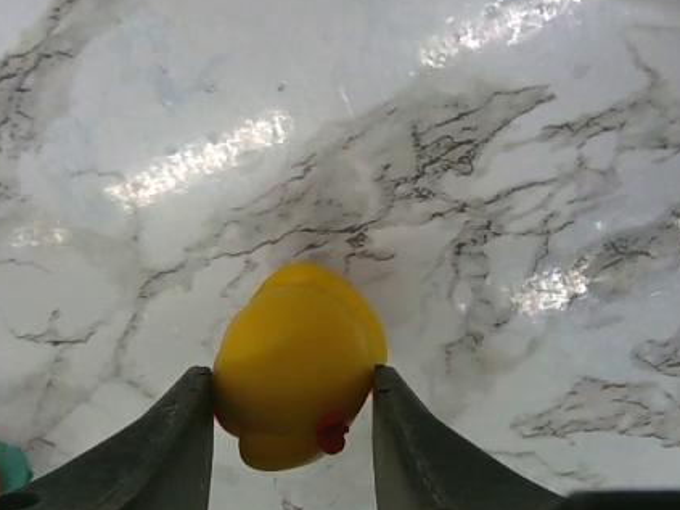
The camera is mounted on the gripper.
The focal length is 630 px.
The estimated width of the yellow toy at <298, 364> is 3 cm.
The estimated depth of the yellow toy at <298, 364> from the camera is 13 cm.
